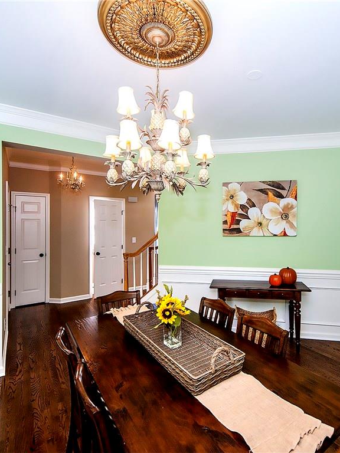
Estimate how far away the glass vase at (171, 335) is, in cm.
154.8
